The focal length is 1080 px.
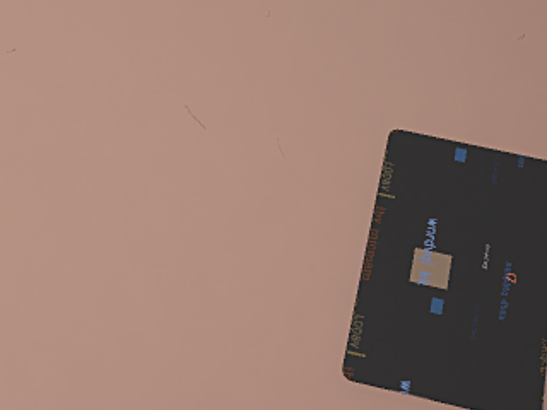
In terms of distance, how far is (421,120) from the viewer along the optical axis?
34.3cm

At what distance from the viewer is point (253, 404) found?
289mm

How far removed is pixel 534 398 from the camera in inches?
11.63

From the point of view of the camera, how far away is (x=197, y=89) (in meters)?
0.342

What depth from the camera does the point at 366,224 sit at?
32.1 cm

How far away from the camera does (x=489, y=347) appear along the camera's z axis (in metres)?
0.302

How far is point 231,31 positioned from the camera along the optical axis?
356 mm

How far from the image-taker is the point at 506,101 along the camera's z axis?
0.349 m

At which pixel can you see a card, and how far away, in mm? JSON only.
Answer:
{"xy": [458, 277], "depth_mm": 313}
